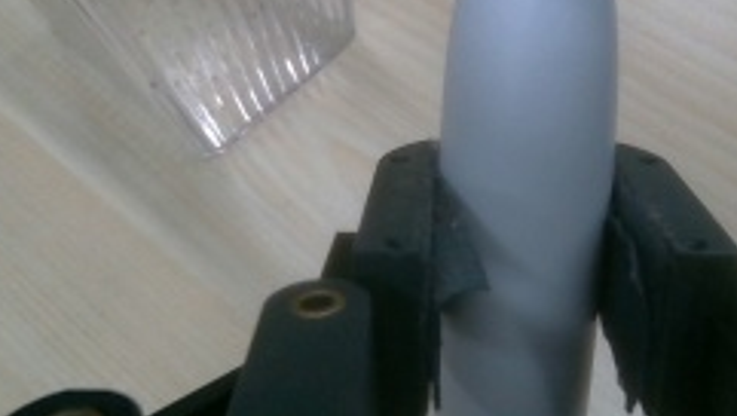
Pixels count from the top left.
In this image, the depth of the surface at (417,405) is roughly 7.7 centimeters.
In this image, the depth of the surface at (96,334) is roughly 22.7 centimeters.
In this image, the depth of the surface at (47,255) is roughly 24.0 centimeters.
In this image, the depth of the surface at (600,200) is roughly 8.5 centimeters.
